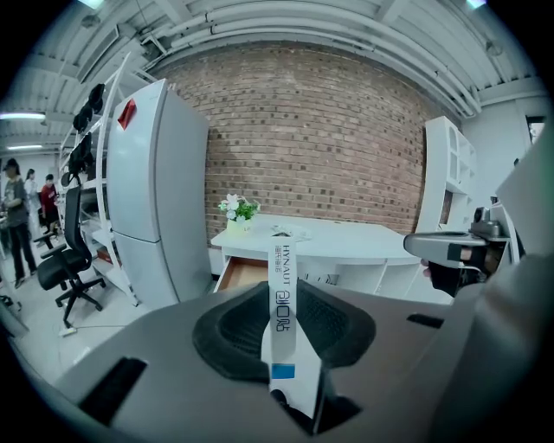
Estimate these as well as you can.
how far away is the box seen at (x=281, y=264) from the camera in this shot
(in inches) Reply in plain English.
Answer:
Roughly 3.8 inches from the viewpoint.
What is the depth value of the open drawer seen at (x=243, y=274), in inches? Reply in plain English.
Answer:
26.8 inches from the camera.
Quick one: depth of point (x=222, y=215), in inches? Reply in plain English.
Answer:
Around 42.6 inches.
